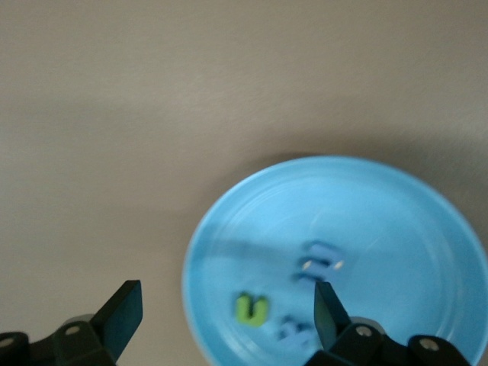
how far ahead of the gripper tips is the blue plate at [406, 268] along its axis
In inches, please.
1.6 inches
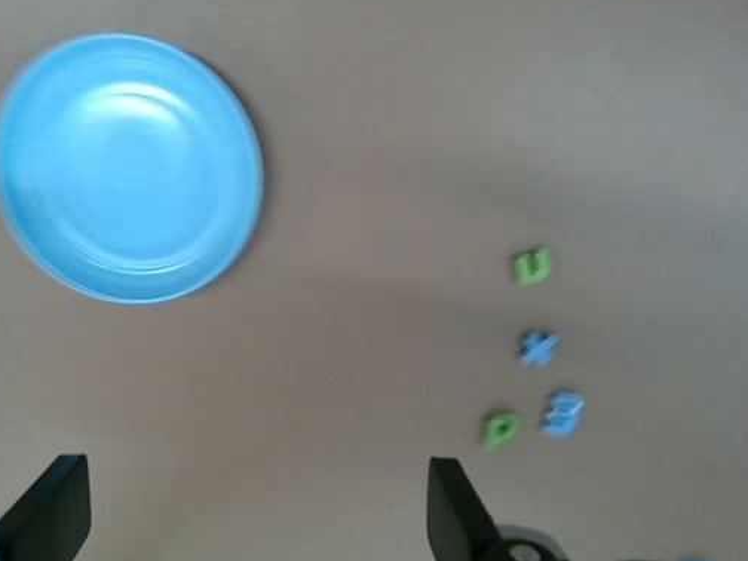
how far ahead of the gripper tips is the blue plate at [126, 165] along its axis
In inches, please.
11.5 inches
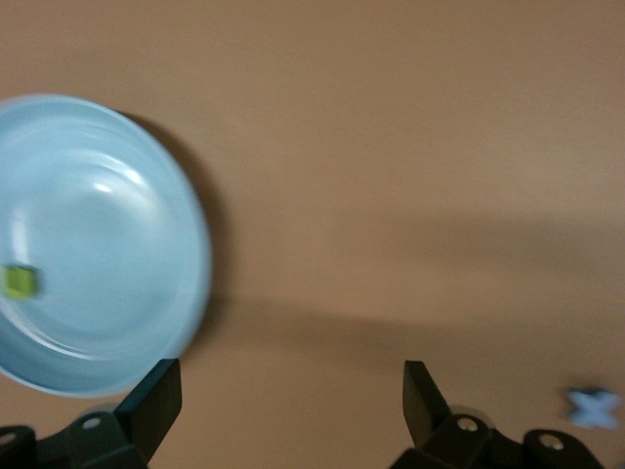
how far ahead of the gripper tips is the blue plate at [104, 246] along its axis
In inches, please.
4.1 inches
